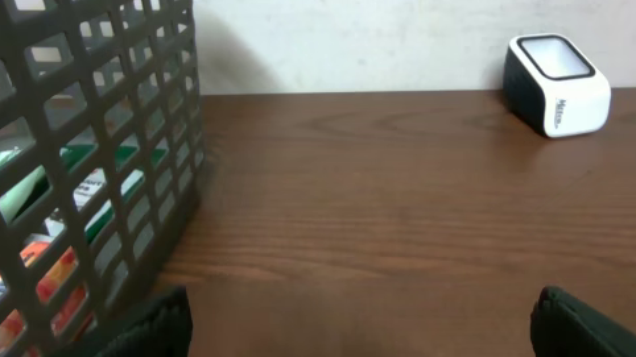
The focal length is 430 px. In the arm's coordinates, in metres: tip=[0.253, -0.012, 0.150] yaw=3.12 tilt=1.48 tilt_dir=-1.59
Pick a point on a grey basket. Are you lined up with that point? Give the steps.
Grey basket: pixel (13, 32)
Where the gripper would land if lowered straight down: below the image
Gap right in the image ~ -0.127 m
Gap up in the image ~ 0.095 m
Image right, in the arm's axes = (cos(yaw), sin(yaw)) = (cos(3.12), sin(3.12)) = (-1.000, 0.022)
Image up, in the arm's axes = (-sin(yaw), cos(yaw)) = (-0.022, -1.000)
Move = gap right * image right + gap up * image up = -0.127 * (-1.000, 0.022) + 0.095 * (-0.022, -1.000) = (0.125, -0.098) m
Target = tip + move = (0.253, -0.012) + (0.125, -0.098) = (0.378, -0.110) m
Length of the move = sqrt(0.125**2 + (-0.098)**2) = 0.159 m
Lined up (within 0.02 m)? 0.159 >= 0.02, so no
